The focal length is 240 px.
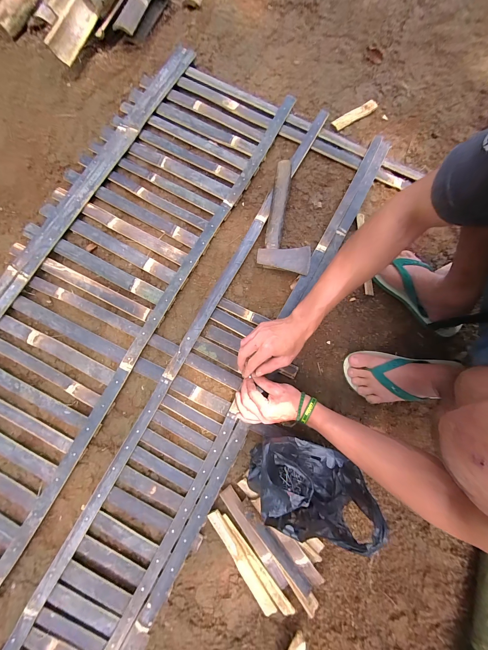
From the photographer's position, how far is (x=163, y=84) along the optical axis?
0.641 m

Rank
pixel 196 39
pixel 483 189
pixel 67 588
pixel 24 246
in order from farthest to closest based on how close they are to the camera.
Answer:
pixel 196 39 > pixel 24 246 > pixel 67 588 > pixel 483 189

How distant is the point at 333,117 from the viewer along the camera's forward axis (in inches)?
25.98

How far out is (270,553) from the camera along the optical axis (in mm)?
458

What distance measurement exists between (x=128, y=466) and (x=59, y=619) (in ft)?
0.874

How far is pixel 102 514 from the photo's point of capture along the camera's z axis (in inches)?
18.27

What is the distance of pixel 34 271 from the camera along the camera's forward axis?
1.803ft

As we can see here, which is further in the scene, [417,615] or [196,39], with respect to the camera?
[196,39]

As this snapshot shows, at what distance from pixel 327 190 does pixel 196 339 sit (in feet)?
1.672

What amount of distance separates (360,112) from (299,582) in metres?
1.111

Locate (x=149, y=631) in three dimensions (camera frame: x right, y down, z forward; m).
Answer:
(-0.170, 0.550, 0.429)

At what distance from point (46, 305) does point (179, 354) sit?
0.339 meters

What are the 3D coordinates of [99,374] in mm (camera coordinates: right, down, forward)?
(-310, 105, 513)

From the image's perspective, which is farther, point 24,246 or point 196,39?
point 196,39

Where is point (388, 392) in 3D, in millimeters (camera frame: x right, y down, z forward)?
(303, 141, 504)

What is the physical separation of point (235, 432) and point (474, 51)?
130.1 cm

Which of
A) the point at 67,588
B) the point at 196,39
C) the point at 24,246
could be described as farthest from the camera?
the point at 196,39

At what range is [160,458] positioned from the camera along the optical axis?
49.0cm

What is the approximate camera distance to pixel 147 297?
54.5 cm

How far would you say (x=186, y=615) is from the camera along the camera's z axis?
0.445 meters

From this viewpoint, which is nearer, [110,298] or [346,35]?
[110,298]

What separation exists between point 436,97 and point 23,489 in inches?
55.54

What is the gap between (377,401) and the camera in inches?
20.27
